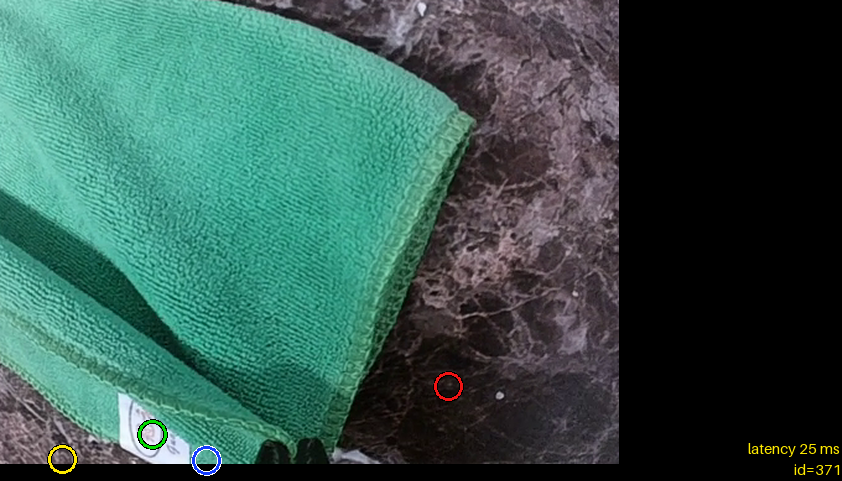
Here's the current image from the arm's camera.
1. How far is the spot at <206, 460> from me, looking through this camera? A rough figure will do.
11 cm
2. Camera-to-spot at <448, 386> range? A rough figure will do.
11 cm
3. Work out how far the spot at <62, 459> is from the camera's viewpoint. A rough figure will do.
13 cm
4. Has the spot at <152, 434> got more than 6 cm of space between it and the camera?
yes
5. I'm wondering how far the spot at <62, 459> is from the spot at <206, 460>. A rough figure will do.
8 cm
